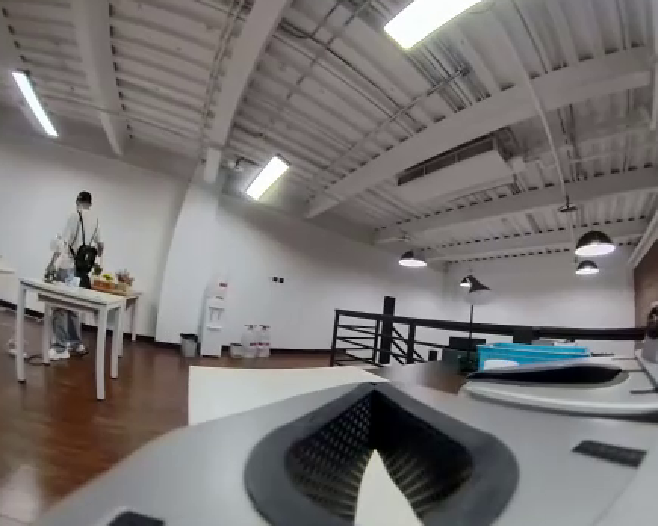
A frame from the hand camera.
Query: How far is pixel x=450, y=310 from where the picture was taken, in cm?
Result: Maybe 526.9 centimeters.
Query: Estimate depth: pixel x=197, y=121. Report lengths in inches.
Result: It's roughly 98.6 inches from the lens.
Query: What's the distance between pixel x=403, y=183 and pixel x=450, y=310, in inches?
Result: The distance is about 158.3 inches.
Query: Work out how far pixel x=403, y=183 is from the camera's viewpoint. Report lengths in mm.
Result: Estimated at 2763 millimeters.
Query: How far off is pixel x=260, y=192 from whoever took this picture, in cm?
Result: 294.0 centimeters.
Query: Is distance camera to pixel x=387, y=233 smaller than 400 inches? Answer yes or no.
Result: yes
